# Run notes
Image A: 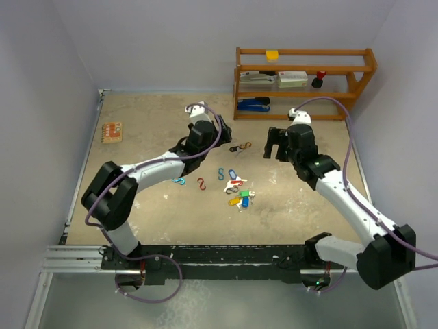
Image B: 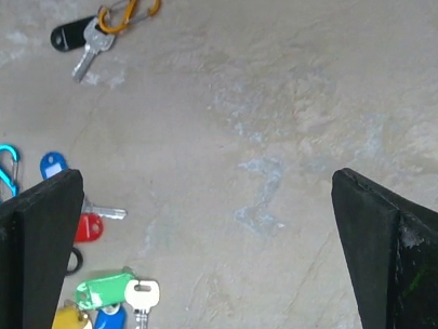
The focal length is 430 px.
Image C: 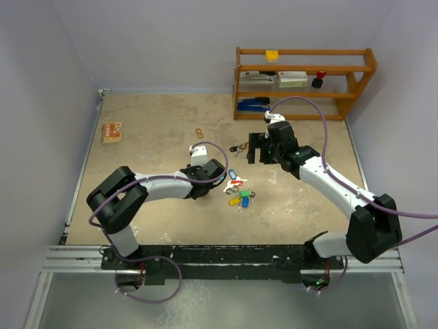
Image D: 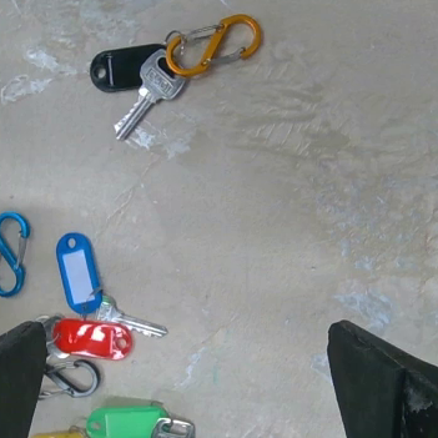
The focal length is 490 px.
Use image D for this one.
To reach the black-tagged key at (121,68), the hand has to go left.
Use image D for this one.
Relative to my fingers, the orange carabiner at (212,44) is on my right.
